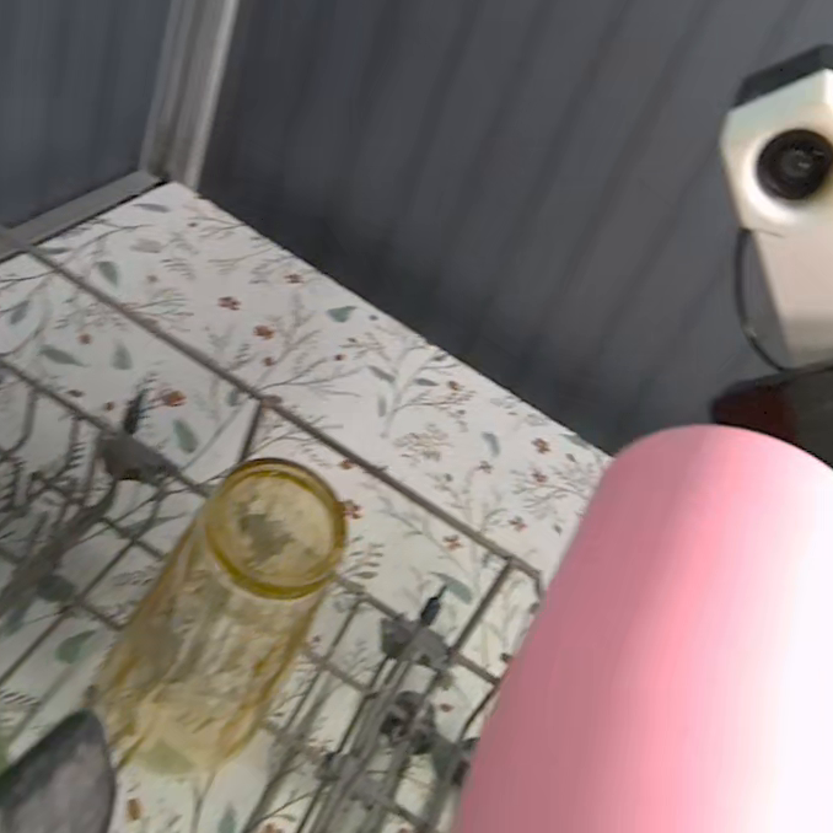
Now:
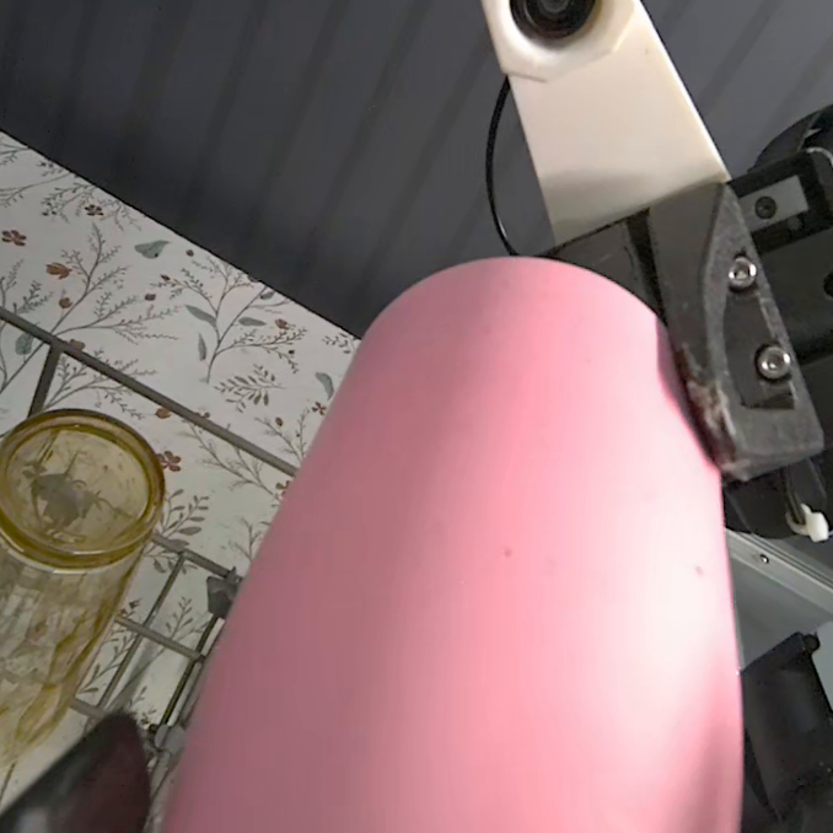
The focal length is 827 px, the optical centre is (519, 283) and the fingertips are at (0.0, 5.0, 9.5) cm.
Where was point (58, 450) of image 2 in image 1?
[261, 493]
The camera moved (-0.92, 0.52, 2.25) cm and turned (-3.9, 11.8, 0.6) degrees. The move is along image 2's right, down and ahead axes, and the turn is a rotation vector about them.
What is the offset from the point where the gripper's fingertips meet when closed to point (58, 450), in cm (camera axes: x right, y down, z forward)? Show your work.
In image 1: (261, 493)
Lens distortion: small
Without the rotation = (261, 493) rotated by (3.9, -11.8, -0.6) degrees = (66, 454)
Shift in x = 66 − 58 = 8 px, too small to triangulate
Depth by eye ≈ 30.3 cm
Right of the camera ≈ -16.9 cm
Down from the camera ≈ 5.7 cm
Offset = (right, down, depth) − fingertips = (-16.9, 5.7, 30.3) − (0.0, 5.0, 9.5) = (-16.9, 0.7, 20.8) cm
Would the fingertips close on that exact spot? no
